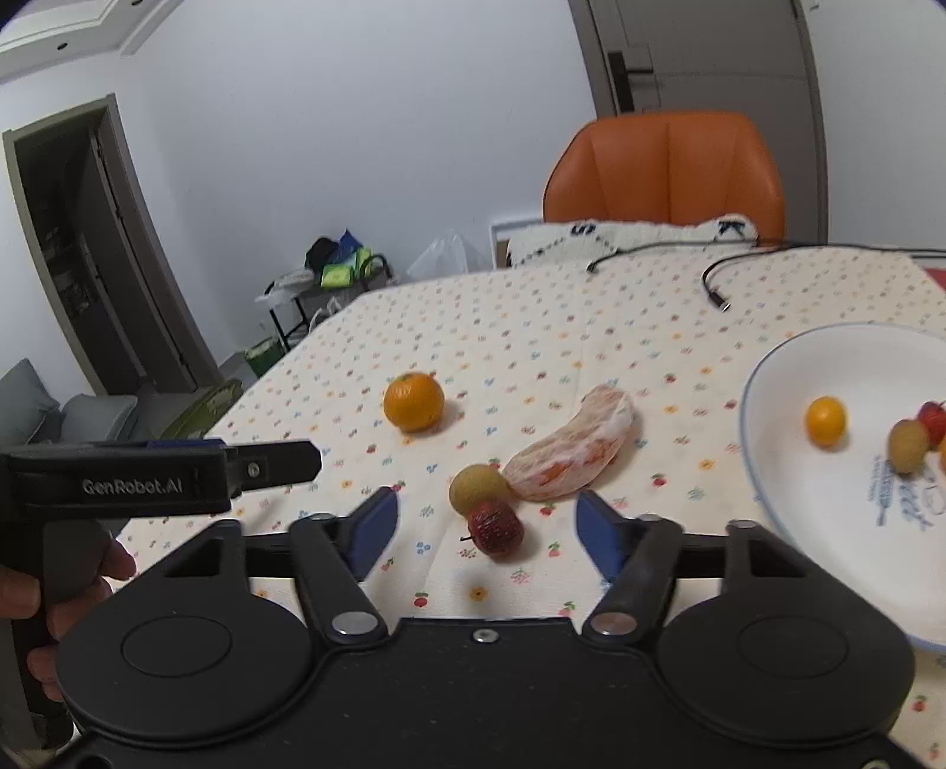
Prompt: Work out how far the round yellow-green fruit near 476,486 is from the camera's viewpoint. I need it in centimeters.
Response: about 20.4 centimeters

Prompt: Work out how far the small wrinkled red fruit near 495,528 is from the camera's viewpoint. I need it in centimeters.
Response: about 18.0 centimeters

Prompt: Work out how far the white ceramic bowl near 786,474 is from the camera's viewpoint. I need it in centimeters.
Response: about 16.3 centimeters

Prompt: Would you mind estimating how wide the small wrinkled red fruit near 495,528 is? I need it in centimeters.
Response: about 2.2 centimeters

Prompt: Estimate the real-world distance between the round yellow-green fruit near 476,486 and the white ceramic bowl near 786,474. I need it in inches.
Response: about 5.7 inches

